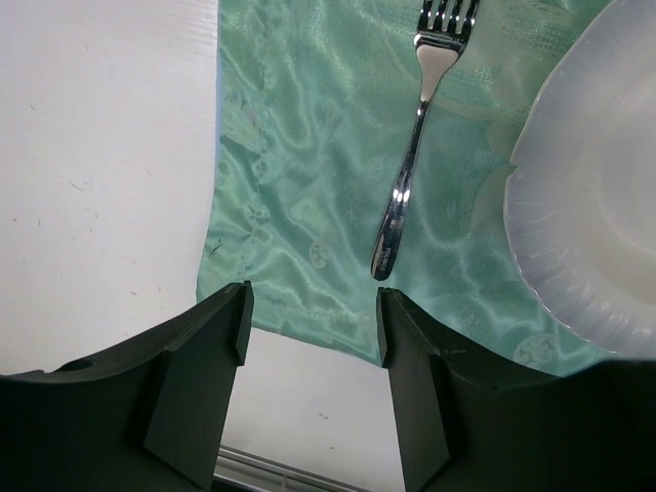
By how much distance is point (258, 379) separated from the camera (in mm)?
342

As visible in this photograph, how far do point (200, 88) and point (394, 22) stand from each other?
11.7cm

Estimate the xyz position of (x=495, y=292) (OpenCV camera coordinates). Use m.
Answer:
(0.103, 0.026, 0.246)

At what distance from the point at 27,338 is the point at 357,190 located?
0.366 m

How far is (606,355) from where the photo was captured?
24.6cm

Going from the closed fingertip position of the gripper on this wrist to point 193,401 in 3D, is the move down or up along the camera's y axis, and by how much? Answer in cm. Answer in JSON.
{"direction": "down", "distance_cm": 2.0}

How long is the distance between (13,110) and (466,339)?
32.9cm

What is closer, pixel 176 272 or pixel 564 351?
pixel 564 351

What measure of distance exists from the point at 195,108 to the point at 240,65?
42 mm

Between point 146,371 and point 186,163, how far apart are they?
0.214 m

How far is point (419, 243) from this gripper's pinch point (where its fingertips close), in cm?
11.7

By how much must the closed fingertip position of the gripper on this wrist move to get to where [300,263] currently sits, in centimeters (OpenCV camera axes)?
(-1.2, -0.7, 12.4)

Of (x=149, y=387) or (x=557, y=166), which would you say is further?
(x=557, y=166)

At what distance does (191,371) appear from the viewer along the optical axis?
9.5cm

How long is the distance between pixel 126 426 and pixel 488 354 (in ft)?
0.233

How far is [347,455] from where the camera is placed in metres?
0.362

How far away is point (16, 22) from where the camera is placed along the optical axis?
0.245 m

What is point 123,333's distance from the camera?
35.4 centimetres

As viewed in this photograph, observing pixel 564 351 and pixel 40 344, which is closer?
pixel 564 351

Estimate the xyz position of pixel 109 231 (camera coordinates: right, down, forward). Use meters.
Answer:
(-0.166, -0.014, 0.304)

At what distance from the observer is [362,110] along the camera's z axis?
219 millimetres

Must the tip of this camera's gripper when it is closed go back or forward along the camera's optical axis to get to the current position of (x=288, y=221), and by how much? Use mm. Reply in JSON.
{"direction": "forward", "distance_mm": 112}

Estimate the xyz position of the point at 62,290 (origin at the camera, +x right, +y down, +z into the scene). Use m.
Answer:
(-0.231, 0.035, 0.346)

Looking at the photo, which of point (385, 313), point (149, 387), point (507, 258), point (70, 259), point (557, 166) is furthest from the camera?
point (70, 259)

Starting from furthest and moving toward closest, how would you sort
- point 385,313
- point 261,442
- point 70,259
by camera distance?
point 261,442, point 70,259, point 385,313

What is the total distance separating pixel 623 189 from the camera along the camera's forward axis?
20.3 cm

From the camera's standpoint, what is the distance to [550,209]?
0.197 m
